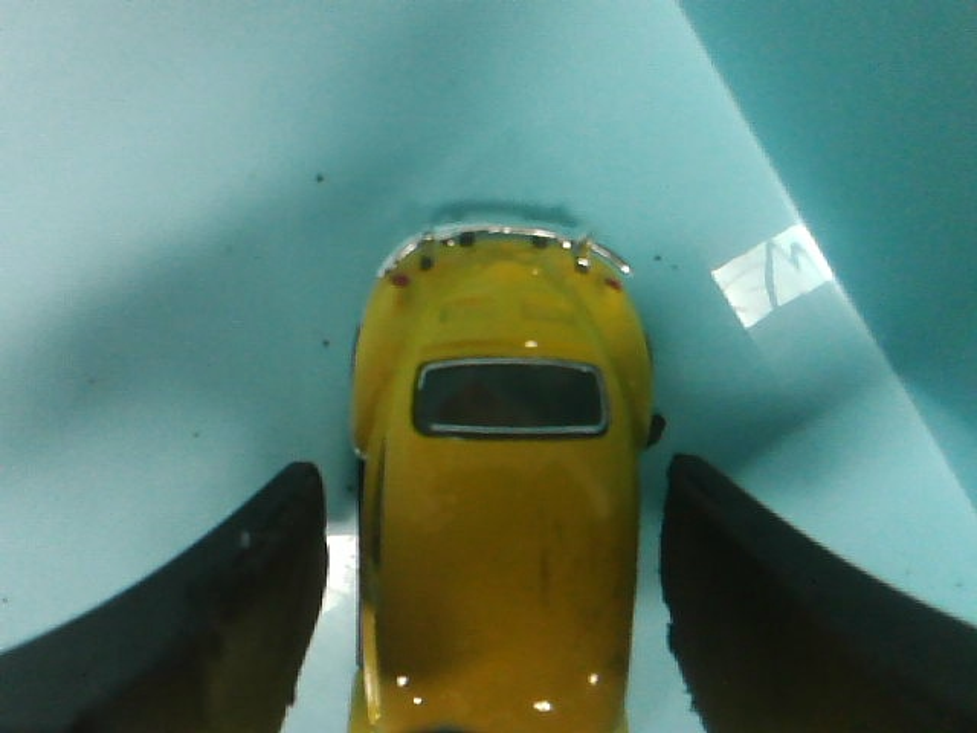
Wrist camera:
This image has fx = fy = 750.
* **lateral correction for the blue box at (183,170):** Left
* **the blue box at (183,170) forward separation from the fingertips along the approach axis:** 1.0 inches
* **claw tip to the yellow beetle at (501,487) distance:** 1.0 inches
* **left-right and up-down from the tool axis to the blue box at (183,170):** 1.9 inches left and 2.1 inches up
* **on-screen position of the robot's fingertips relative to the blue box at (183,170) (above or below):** Below
